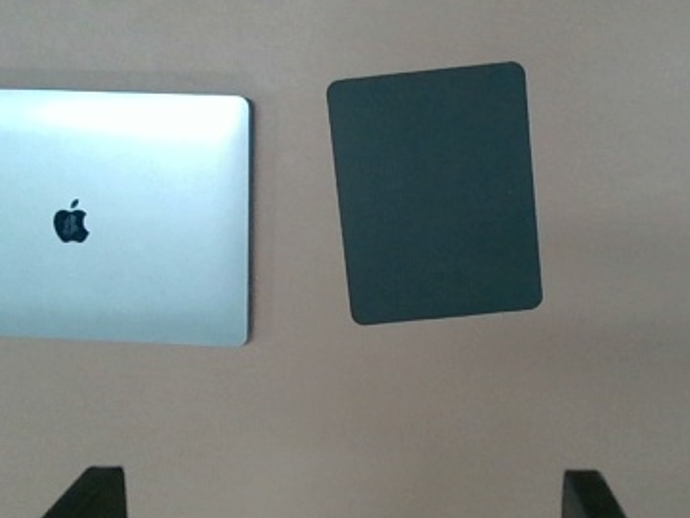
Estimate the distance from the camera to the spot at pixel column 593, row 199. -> 0.609 meters.
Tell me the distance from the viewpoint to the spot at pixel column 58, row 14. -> 0.616 meters.
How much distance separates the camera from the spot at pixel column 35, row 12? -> 0.617 meters.
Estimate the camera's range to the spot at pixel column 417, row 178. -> 0.615 meters.
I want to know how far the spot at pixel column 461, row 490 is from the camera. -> 0.660 meters.
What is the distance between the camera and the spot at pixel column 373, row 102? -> 0.608 meters.
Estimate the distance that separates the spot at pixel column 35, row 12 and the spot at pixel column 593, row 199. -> 0.489 meters.
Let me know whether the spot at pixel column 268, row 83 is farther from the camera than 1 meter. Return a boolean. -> False
